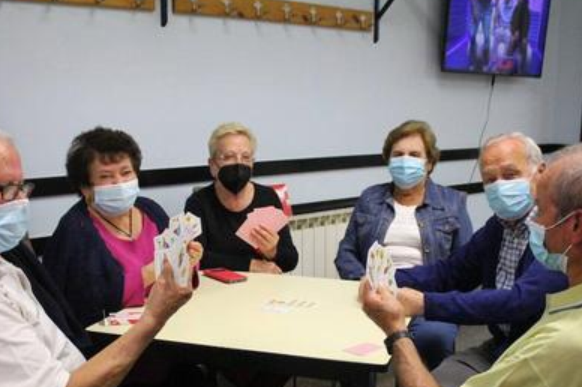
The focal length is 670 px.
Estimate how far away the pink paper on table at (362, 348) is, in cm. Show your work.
Edge pixels: (344, 351), (380, 346)
True size ≈ 9.4 cm
Size in the image = √((380 - 344)² + (351 - 346)²) = 36 px
Distance = focal length · true size / size in the image = 670 · 9.4 / 36 = 174.9 cm
